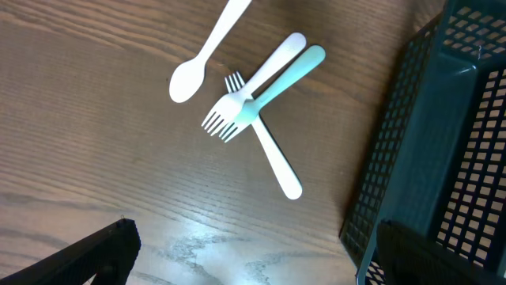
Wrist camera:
Left or right: which way must the jaws travel to line up with the white spoon at (186,79)? Reply in plain English. -> My answer: left.
Tell me the sideways distance I'd have to cover to line up with the white utensil handle at (288,181). I need it in centimetres. Reply in plain English. -> It comes to 4.1 cm to the right.
how far do I still have to push forward to be even with the white utensil handle at (288,181)
I need it in centimetres. Reply in plain English. -> About 18.3 cm along the axis.
Measure how far the white spoon at (186,79) sits above or below the gripper's centerline in the wrist view. I need it in centimetres. Reply in plain English. -> Move 0.8 cm up.
How far must the jaws travel forward to reach the level of the white spoon at (186,79) (centimetres)? Reply in plain English. -> 22.6 cm or so.
